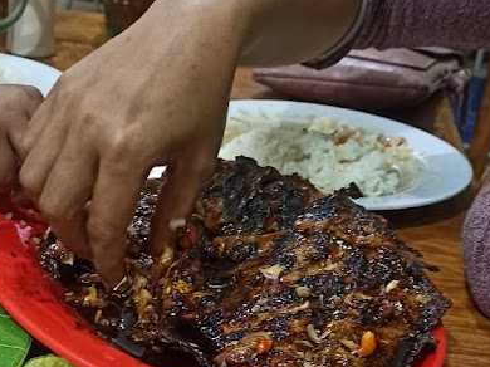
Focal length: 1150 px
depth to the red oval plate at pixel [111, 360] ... 663 mm
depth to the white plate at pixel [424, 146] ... 1000 mm
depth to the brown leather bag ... 1080 mm
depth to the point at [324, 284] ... 691 mm
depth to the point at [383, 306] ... 687 mm
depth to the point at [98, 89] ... 670 mm
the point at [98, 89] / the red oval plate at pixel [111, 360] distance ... 158 mm
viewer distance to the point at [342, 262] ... 701 mm
